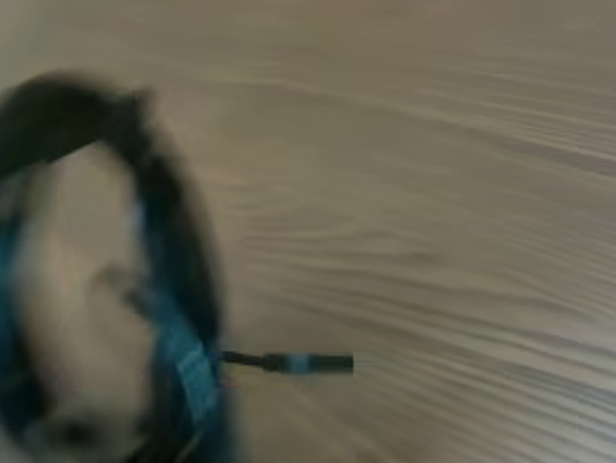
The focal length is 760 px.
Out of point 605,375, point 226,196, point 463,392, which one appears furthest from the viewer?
point 226,196

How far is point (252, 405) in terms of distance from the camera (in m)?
0.489

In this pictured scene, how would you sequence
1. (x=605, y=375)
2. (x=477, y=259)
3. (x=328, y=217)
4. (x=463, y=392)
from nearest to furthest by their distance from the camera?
1. (x=605, y=375)
2. (x=463, y=392)
3. (x=477, y=259)
4. (x=328, y=217)

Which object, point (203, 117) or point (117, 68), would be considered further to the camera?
point (117, 68)

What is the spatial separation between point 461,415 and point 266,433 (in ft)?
0.402

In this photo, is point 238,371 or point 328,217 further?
point 328,217

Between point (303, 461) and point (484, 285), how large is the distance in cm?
15.0

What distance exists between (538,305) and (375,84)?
0.758ft

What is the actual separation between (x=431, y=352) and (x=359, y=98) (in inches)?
8.90

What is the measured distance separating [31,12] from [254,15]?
0.367 m

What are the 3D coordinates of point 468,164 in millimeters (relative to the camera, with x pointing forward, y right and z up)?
(516, 102, 43)

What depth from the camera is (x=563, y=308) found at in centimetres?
43.4

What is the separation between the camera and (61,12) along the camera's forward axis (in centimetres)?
92.6

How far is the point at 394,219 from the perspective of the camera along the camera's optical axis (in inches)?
20.48

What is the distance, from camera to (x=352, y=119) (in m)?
0.588

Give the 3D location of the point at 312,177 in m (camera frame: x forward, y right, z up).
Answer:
(0.575, 0.002, 0.039)

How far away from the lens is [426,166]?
53.1 cm

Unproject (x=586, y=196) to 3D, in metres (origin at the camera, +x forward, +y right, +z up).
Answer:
(0.464, 0.159, 0.019)

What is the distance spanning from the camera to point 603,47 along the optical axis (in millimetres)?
518

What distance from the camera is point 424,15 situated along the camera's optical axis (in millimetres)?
612

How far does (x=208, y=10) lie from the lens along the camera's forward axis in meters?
0.766

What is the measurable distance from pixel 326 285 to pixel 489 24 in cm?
22.5
